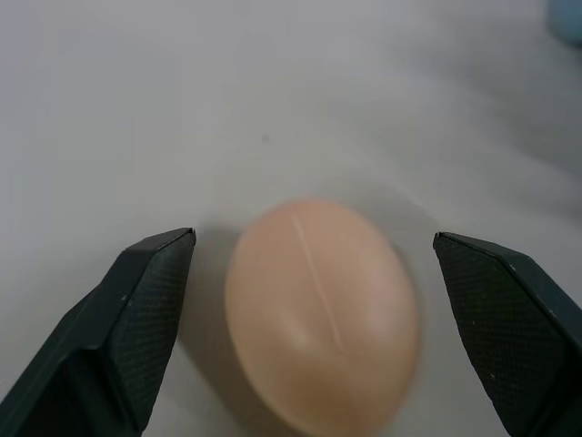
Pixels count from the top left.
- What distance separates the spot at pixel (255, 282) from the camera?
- 8.3 cm
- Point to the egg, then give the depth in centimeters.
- (322, 315), 7.4 cm
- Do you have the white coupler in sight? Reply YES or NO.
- NO
